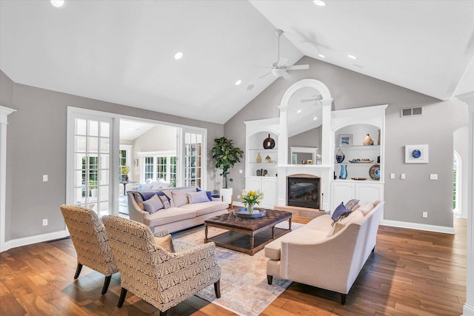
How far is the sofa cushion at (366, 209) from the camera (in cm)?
337.9
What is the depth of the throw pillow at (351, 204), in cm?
385.9
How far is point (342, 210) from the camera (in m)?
3.787
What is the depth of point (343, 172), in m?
6.371
